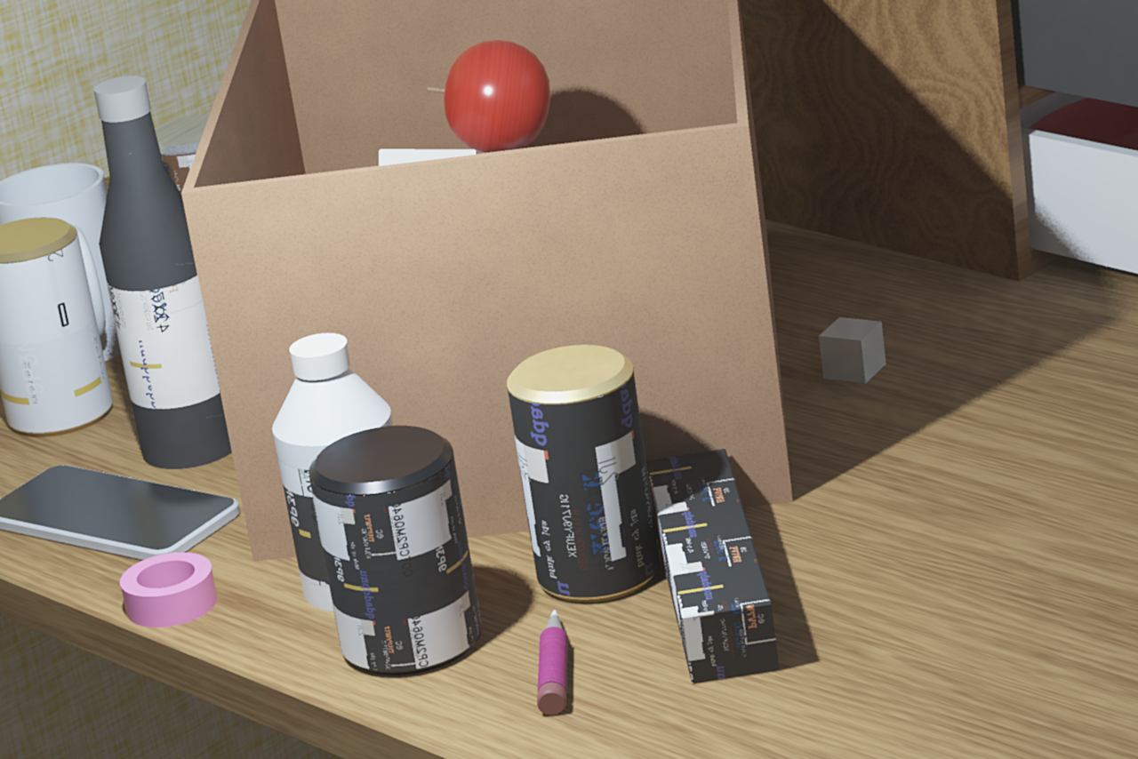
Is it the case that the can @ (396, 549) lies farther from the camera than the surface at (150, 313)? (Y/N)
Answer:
N.
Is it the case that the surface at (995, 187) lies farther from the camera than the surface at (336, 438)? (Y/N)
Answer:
Y.
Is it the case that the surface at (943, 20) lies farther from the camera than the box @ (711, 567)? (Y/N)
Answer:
Y.
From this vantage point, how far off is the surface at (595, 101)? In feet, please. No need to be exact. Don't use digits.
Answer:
Seven feet.
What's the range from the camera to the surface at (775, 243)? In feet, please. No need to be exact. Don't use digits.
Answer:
Seven feet.
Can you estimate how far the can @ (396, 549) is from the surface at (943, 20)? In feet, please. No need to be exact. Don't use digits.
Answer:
Two feet.
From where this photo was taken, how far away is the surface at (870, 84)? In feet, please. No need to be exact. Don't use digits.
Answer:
Seven feet.
